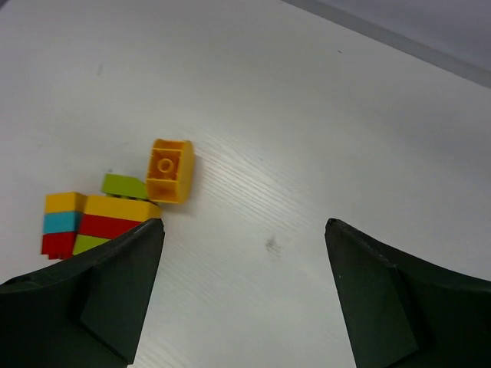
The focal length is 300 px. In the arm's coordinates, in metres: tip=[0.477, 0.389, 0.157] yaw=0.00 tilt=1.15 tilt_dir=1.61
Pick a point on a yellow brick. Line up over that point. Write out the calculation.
Yellow brick: at (113, 207)
Going straight down, the gripper lands at: (258, 249)
Error right in the image ≈ -0.131 m
Error up in the image ≈ 0.036 m
Image right, in the arm's axes = (cos(yaw), sin(yaw)) = (cos(0.00), sin(0.00)) = (1.000, 0.000)
Image up, in the arm's axes = (-sin(yaw), cos(yaw)) = (0.000, 1.000)
Move = error right × image right + error up × image up = -0.131 × (1.000, 0.000) + 0.036 × (0.000, 1.000) = (-0.131, 0.036) m
Goal = tip + move = (0.477, 0.389) + (-0.131, 0.036) = (0.346, 0.425) m
Distance to move = √((-0.131)² + 0.036²) = 0.136 m
Lined up to begin with (within 0.02 m)? 0.136 ≥ 0.02, so no
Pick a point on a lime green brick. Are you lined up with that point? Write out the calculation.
Lime green brick: at (120, 185)
Going straight down, the gripper lands at: (258, 249)
Error right in the image ≈ -0.128 m
Error up in the image ≈ 0.057 m
Image right, in the arm's axes = (cos(yaw), sin(yaw)) = (cos(0.00), sin(0.00)) = (1.000, 0.000)
Image up, in the arm's axes = (-sin(yaw), cos(yaw)) = (0.000, 1.000)
Move = error right × image right + error up × image up = -0.128 × (1.000, 0.000) + 0.057 × (0.000, 1.000) = (-0.128, 0.057) m
Goal = tip + move = (0.477, 0.389) + (-0.128, 0.057) = (0.349, 0.446) m
Distance to move = √((-0.128)² + 0.057²) = 0.140 m
Lined up (within 0.02 m)? 0.140 ≥ 0.02, so no
